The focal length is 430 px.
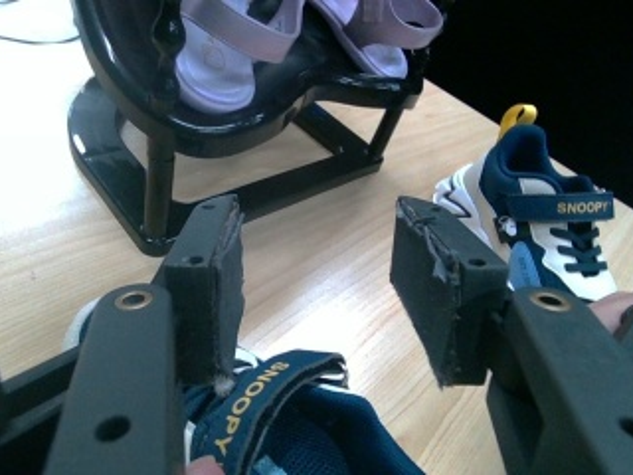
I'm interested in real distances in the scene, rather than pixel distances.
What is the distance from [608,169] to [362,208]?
2.135 feet

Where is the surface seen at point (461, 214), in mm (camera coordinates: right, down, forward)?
(131, -21, 398)

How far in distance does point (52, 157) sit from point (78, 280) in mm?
125

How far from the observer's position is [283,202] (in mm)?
359

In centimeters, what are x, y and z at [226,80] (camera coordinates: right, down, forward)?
(-5.1, -8.9, 24.0)

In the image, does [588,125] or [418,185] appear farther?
[588,125]

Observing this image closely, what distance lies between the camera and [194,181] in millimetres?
354

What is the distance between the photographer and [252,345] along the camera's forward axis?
0.867 feet

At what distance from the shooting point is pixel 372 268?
347mm

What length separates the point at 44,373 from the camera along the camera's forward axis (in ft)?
0.22

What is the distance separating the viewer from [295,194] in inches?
14.45

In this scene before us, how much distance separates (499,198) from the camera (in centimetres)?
35.7

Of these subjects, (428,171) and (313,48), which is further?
(428,171)

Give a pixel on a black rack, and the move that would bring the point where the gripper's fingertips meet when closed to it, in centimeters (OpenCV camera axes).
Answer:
(171,149), offset (-8.5, -5.1, 12.4)

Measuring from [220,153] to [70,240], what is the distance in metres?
0.12

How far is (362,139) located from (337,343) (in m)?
0.28

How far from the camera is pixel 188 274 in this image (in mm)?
77

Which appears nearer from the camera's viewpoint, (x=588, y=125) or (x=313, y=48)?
(x=313, y=48)
